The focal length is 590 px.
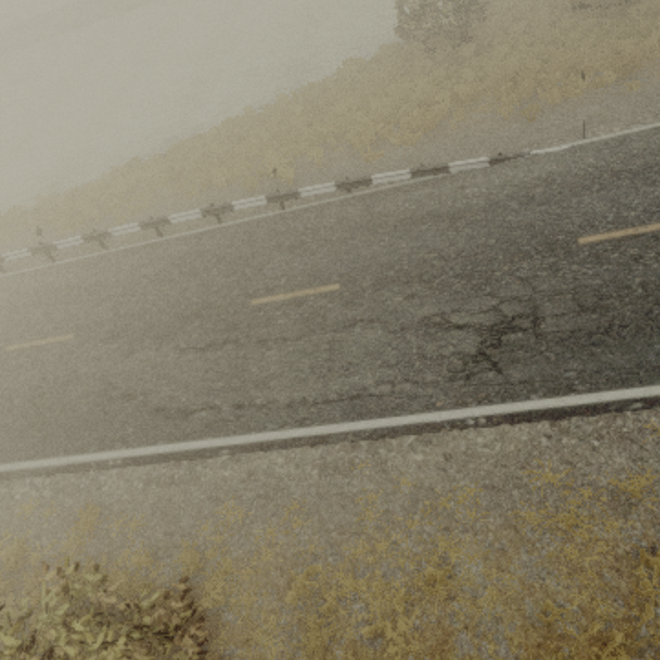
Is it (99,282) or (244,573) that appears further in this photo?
(99,282)

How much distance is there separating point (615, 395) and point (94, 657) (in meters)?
8.66

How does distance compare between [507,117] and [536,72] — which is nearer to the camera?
[507,117]

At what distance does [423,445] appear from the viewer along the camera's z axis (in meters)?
10.9

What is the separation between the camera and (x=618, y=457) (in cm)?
989

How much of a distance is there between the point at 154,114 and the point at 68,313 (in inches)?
534

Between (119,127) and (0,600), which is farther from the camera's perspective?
(119,127)

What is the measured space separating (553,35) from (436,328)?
12882mm

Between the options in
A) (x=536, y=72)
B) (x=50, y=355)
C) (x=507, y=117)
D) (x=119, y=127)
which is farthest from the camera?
(x=119, y=127)

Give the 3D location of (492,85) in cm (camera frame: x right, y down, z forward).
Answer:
(507, -774, 1794)

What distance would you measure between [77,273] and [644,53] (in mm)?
18008

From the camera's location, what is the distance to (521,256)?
1268 centimetres

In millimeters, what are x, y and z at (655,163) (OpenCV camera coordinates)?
(7288, -3822, 13386)

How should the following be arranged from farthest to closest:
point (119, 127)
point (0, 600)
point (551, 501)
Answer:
point (119, 127) → point (0, 600) → point (551, 501)

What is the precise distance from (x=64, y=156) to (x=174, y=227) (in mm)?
11742

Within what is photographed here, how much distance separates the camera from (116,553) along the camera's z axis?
11.3m

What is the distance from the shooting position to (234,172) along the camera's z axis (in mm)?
18528

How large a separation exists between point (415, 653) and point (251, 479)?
400 centimetres

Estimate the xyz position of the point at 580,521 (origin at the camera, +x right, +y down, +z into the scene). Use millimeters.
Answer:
(3608, 2717, 9280)

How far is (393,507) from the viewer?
34.0ft

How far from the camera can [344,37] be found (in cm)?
2478

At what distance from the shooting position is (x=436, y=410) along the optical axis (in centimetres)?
1111
